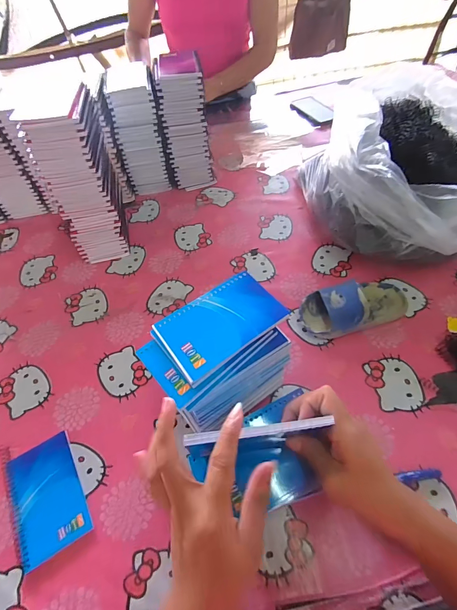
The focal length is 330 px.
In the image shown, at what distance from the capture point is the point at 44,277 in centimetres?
63.6

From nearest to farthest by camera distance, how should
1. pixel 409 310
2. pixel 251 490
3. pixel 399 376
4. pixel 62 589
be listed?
pixel 251 490 < pixel 62 589 < pixel 399 376 < pixel 409 310

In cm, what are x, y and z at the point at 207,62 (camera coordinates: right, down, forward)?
(-6.9, -79.8, 101.5)

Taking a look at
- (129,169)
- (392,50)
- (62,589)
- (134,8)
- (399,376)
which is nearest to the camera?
(62,589)

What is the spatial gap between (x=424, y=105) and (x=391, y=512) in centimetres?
65.2

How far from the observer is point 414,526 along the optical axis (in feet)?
0.931

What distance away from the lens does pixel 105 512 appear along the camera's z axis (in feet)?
1.359

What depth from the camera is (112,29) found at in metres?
1.258

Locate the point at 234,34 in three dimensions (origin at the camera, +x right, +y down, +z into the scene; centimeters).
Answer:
(1.7, -84.5, 96.1)

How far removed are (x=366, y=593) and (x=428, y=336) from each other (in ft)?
1.139

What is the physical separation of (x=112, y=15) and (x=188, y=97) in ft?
3.352

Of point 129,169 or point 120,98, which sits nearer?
point 120,98

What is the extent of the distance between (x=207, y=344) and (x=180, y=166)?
535 mm

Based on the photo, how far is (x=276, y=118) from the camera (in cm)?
99.8

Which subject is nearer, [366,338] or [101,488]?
[101,488]

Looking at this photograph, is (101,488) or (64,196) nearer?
(101,488)

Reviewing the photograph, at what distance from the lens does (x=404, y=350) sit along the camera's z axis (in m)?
0.522

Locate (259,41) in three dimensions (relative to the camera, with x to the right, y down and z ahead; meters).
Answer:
(0.097, -0.835, 0.981)

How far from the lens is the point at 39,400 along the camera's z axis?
1.628 ft

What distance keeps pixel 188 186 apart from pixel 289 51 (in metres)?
1.268

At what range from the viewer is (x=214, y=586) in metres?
0.238

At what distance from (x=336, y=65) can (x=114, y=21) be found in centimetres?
112.6

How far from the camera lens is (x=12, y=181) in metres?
0.664
